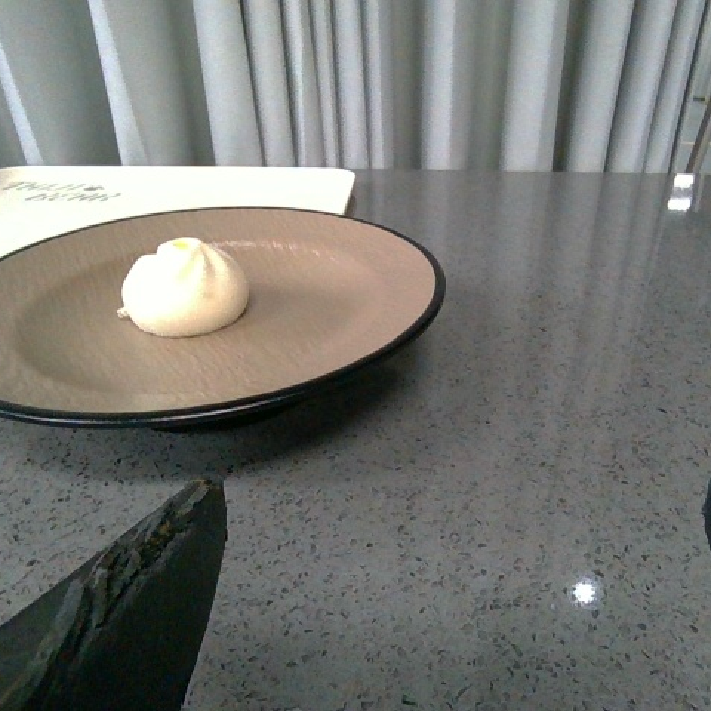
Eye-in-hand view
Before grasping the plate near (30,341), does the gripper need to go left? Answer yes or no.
yes
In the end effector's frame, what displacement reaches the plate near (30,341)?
17.2 centimetres left, then 5.0 centimetres down, then 15.0 centimetres forward
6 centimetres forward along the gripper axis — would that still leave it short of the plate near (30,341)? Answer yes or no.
yes
